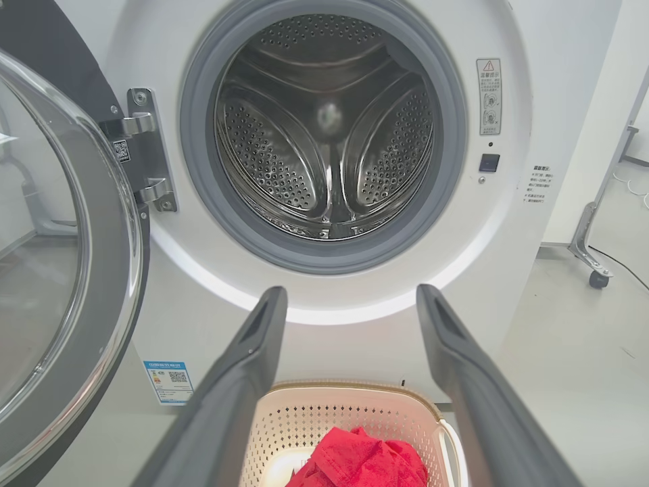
<question>Depth of pixel <631, 30> from the viewer?</question>
<answer>It's roughly 76.8 centimeters from the lens.</answer>
<question>Based on this photo, what's the distance between pixel <631, 30> and pixel <27, 153>?</question>
<answer>Close to 121.5 centimeters.</answer>
<question>How much larger is the depth of pixel <319, 222> than that of pixel <27, 153>?</question>
<answer>It's 20.1 centimeters deeper.</answer>
<question>Looking at this photo, is pixel <572, 134> or pixel <485, 290> farther from where the picture was taken?</question>
<answer>Pixel <485, 290> is the more distant one.</answer>
<question>How far off is pixel <639, 260> from whoever took this picture?</question>
<answer>Looks like 109.9 centimeters.</answer>
<question>Could you estimate how far pixel <353, 168> is from the camera?</question>
<answer>It's about 43.9 centimeters away.</answer>
